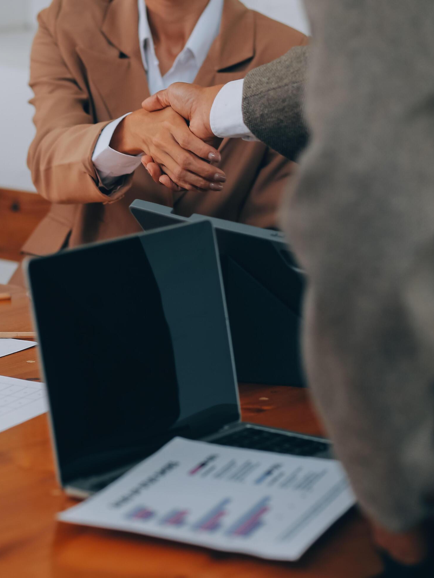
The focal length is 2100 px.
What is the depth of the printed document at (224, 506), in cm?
198.4
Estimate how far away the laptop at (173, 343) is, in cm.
210.9
